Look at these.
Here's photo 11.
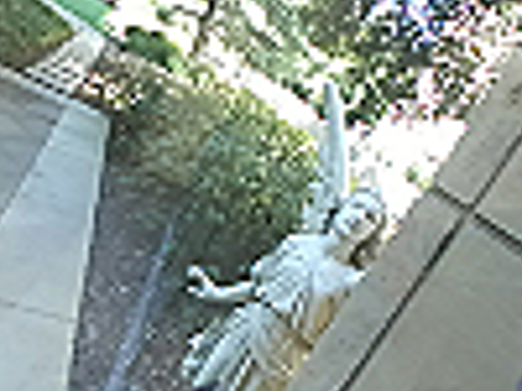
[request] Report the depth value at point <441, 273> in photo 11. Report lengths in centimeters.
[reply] It's roughly 51.7 centimeters from the lens.
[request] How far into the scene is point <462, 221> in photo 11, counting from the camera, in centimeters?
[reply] Maybe 51.7 centimeters.
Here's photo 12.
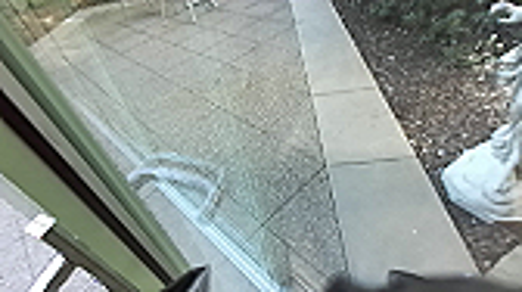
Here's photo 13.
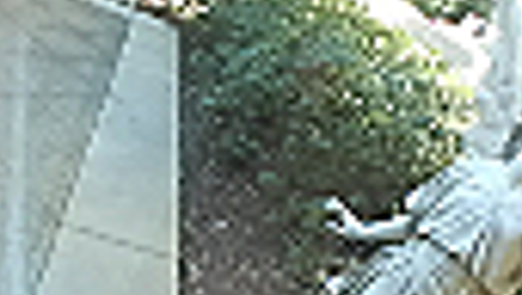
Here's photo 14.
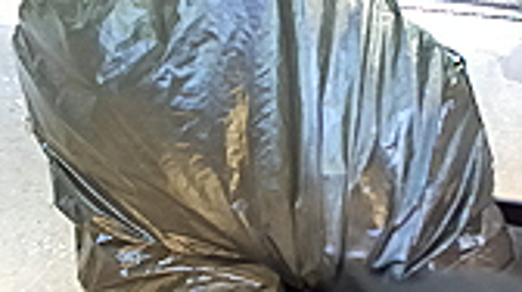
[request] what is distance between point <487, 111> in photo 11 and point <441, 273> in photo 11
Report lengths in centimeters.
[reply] The distance is about 20.2 centimeters.
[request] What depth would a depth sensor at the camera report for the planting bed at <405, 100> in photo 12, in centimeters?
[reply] It's 168.0 centimeters away.
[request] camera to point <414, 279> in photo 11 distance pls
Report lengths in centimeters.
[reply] Approximately 54.4 centimeters.
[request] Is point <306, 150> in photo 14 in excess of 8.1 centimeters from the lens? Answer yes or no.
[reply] yes
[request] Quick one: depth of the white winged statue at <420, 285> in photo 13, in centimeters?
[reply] It's roughly 98.8 centimeters from the lens.
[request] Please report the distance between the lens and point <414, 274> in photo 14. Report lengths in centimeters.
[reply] Point <414, 274> in photo 14 sits about 13.7 centimeters away.
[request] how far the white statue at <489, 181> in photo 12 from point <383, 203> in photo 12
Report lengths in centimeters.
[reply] That's roughly 38.2 centimeters.
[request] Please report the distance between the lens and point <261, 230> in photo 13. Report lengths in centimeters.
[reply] 241.7 centimeters or so.
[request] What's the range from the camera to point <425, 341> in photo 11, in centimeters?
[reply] I'd estimate 50.7 centimeters.
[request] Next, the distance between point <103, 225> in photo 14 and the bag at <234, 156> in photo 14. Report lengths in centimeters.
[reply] Close to 9.1 centimeters.
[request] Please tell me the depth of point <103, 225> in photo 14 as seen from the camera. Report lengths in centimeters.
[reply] About 16.1 centimeters.
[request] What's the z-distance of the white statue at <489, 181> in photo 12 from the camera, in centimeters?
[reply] Depth: 103.6 centimeters.
